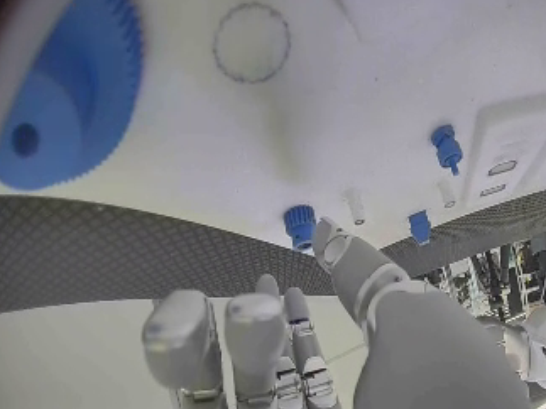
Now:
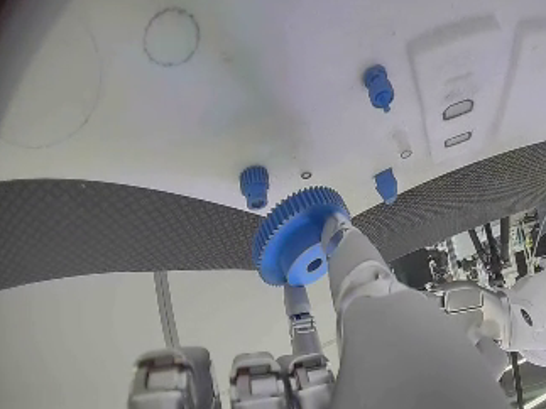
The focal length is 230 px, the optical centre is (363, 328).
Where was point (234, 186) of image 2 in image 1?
[277, 224]
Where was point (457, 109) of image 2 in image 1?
[502, 167]
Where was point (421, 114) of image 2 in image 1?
[471, 169]
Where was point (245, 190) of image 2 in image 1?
[292, 229]
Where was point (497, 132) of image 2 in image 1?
[526, 184]
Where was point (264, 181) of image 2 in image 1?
[311, 222]
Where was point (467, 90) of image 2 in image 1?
[515, 153]
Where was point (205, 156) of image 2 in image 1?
[253, 192]
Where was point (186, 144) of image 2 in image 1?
[236, 178]
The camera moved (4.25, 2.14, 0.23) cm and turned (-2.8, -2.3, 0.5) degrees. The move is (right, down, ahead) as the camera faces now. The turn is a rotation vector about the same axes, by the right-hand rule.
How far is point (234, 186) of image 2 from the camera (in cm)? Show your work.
Match in image 1: (277, 224)
Lens distortion: too large to triangulate
Depth by eye: about 15.1 cm
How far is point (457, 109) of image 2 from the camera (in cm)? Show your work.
Match in image 1: (502, 167)
Lens distortion: too large to triangulate
Depth by eye: about 13.0 cm
